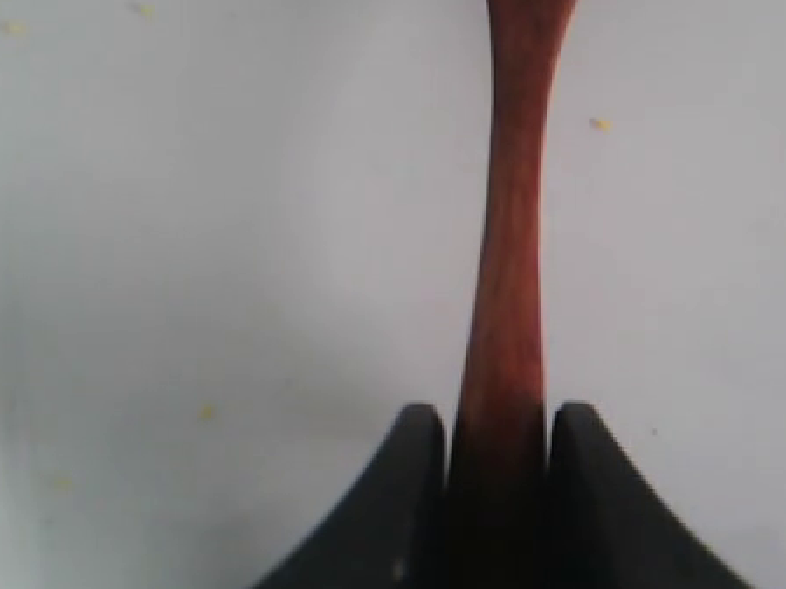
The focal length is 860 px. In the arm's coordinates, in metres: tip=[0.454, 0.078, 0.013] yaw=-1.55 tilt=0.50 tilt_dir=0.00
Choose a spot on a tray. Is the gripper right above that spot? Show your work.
Tray: pixel (210, 205)
Spot straight below the gripper: (497, 466)
Offset right in the picture ≈ -0.048 m
Offset up in the picture ≈ 0.040 m
Picture right, in the arm's axes = (cos(yaw), sin(yaw)) = (cos(-1.55), sin(-1.55)) = (0.021, -1.000)
Picture up, in the arm's axes = (-sin(yaw), cos(yaw)) = (1.000, 0.021)
Move = offset right * picture right + offset up * picture up = -0.048 * (0.021, -1.000) + 0.040 * (1.000, 0.021) = (0.039, 0.049) m
Target = tip + move = (0.454, 0.078) + (0.039, 0.049) = (0.493, 0.127) m
Length of the move = sqrt(0.039^2 + 0.049^2) = 0.063 m
Lined up (within 0.02 m)? 0.063 >= 0.02, so no
